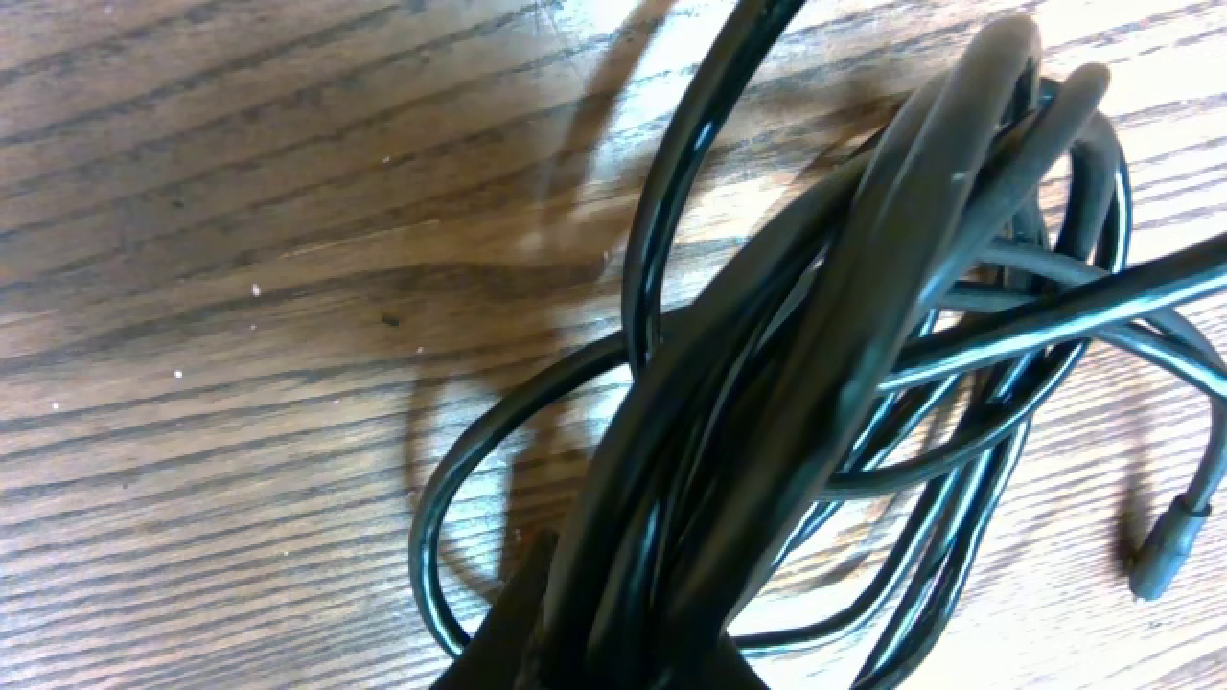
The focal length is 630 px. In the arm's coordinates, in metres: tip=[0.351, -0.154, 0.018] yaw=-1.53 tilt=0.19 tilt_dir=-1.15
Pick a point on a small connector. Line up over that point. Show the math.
Small connector: at (1164, 552)
Spot straight below the gripper: (585, 469)
Gap right in the picture: about 0.146 m
Gap up in the picture: about -0.039 m
Picture right, in the arm's axes = (cos(yaw), sin(yaw)) = (cos(-1.53), sin(-1.53)) = (0.041, -0.999)
Picture up, in the arm's axes = (-sin(yaw), cos(yaw)) = (0.999, 0.041)
Move = gap right * picture right + gap up * picture up = 0.146 * (0.041, -0.999) + (-0.039) * (0.999, 0.041) = (-0.033, -0.147) m
Goal = tip + move = (0.351, -0.154) + (-0.033, -0.147) = (0.318, -0.301) m
Length of the move = sqrt((-0.033)^2 + (-0.147)^2) = 0.151 m
Lined up before the move (within 0.02 m)? 0.151 >= 0.02, so no
